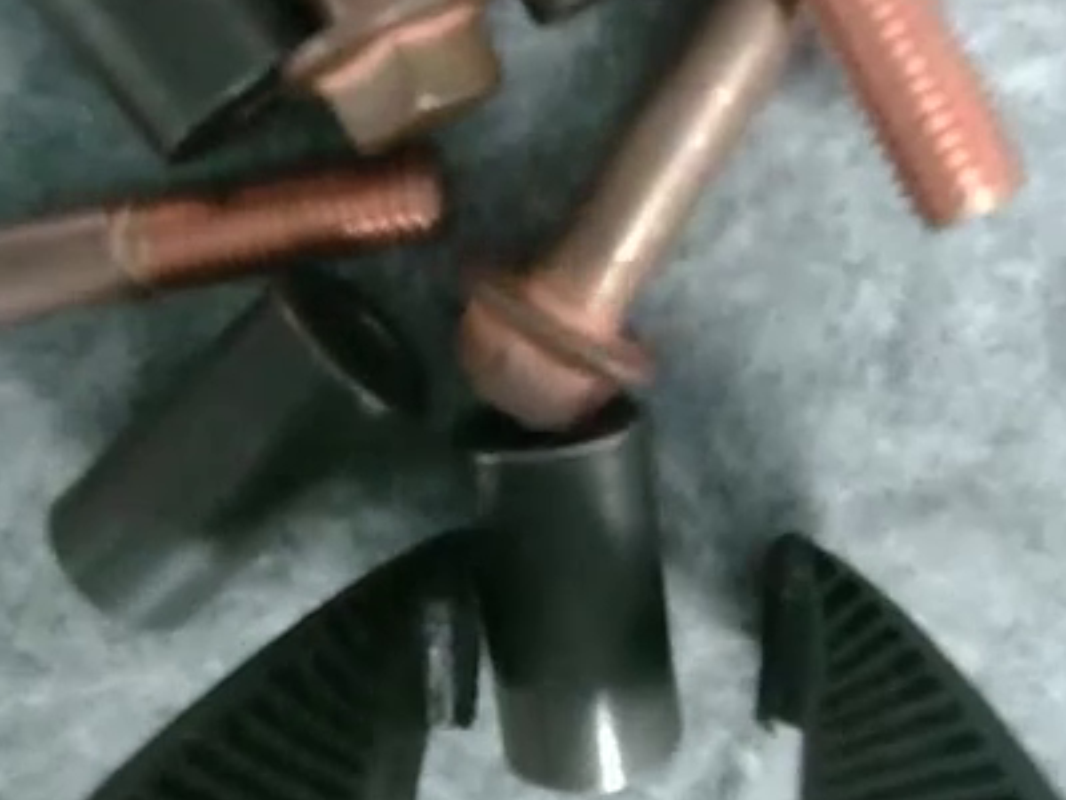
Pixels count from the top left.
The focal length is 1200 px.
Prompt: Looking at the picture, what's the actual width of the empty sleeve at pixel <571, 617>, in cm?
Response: 1.6

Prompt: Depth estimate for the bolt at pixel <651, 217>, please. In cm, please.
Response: 9.7

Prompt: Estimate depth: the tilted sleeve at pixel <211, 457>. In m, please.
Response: 0.100

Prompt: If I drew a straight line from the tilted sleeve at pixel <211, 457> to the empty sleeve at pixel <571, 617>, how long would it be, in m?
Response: 0.033

